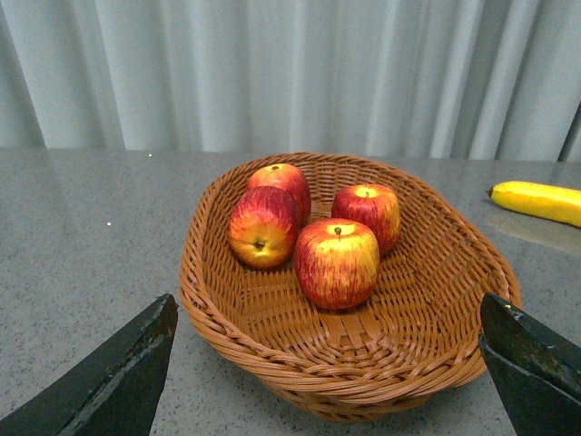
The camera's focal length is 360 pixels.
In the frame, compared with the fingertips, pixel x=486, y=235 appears higher.
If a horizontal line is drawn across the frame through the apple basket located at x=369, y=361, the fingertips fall above it.
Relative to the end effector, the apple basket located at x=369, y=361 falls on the right.
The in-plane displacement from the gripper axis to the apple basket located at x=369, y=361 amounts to 46 millimeters right and 138 millimeters down.
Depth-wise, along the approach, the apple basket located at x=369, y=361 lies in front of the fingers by 92 millimeters.
